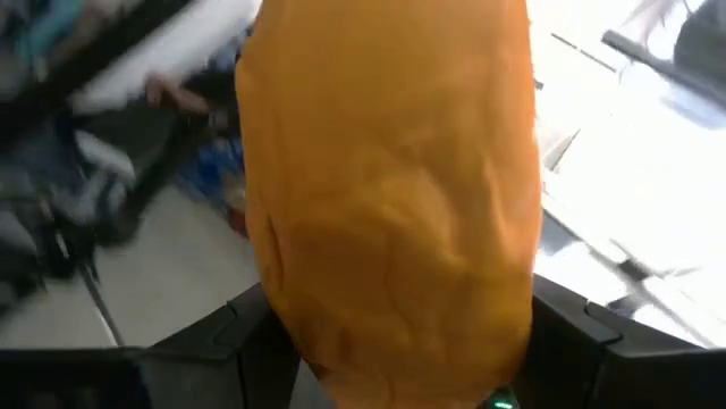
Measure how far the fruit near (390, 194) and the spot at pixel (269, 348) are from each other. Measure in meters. Straight line: 0.037 meters.
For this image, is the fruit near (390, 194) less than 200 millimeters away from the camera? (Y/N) Y
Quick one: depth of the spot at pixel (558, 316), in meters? Its depth is about 0.070 meters.
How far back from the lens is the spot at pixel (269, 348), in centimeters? Its depth is about 7.0 centimeters.
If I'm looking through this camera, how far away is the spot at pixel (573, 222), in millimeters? I'd estimate 2353 millimeters.
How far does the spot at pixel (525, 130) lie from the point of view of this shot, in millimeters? Approximately 63 millimeters.
